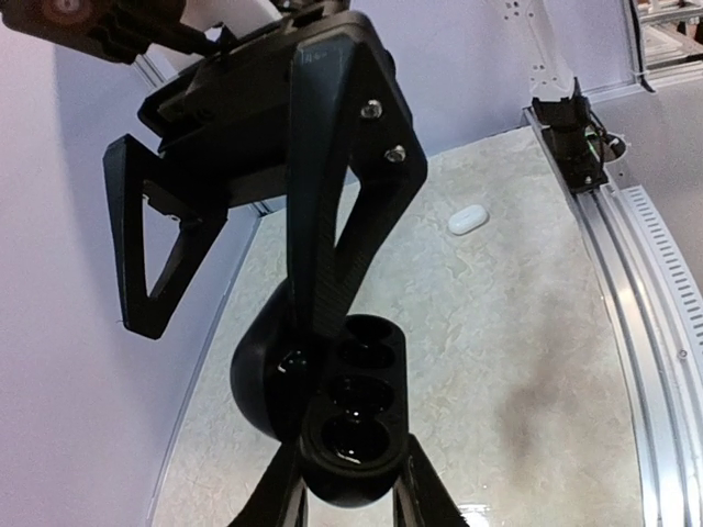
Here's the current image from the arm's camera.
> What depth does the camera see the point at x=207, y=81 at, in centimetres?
11.1 cm
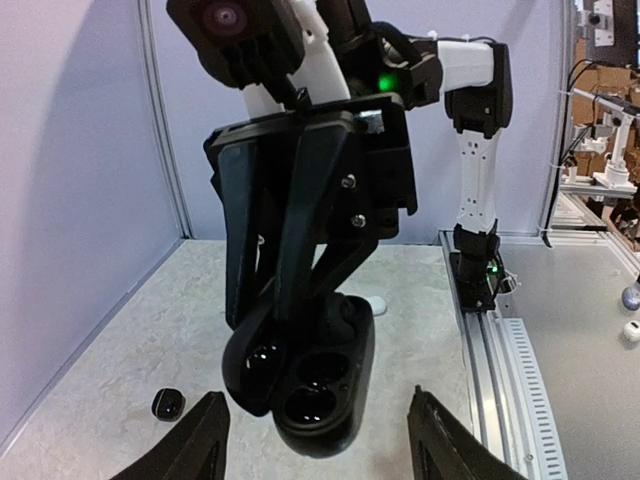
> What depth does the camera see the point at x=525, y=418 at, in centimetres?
37.0 cm
